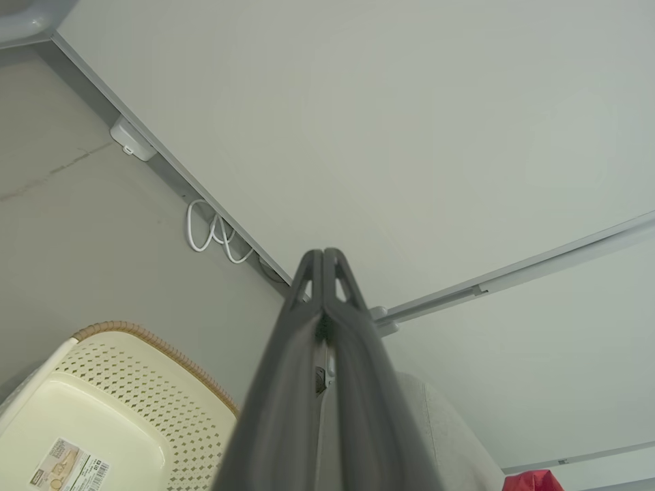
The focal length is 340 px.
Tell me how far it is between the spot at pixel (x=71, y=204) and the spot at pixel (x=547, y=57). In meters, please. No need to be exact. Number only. 0.84
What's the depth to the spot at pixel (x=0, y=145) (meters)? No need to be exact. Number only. 0.49
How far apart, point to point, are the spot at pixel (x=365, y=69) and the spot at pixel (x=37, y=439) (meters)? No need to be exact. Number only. 0.70
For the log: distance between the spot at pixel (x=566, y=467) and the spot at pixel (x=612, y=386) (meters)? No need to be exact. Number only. 0.50
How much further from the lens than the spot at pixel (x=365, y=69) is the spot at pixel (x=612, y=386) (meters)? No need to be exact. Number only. 0.46
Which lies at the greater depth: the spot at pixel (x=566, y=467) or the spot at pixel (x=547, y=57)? spot at pixel (x=566, y=467)
